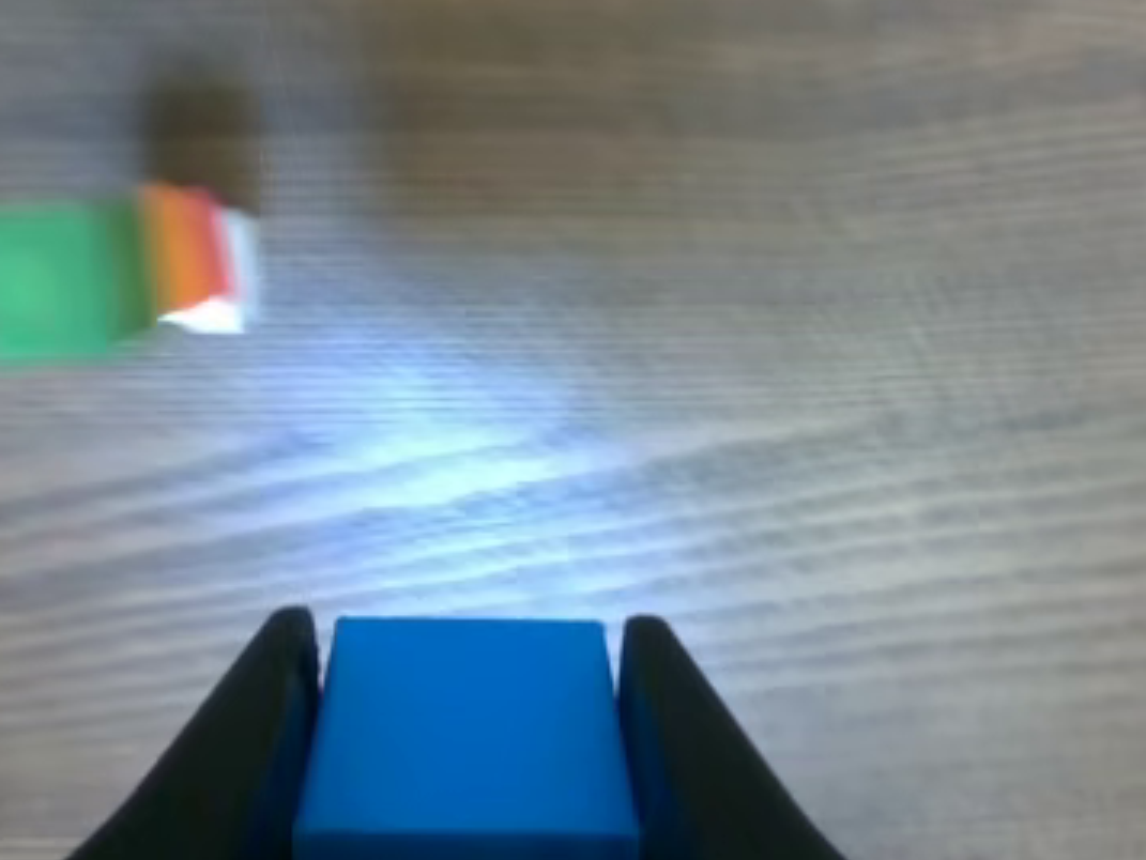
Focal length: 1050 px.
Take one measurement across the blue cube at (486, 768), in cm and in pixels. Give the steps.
Actual size ≈ 2.2 cm
Endpoints: (309, 768), (624, 768)
Size in pixels = 624 - 309 = 315 px
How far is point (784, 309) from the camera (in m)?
0.274
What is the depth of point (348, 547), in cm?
29.0
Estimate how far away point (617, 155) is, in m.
0.268
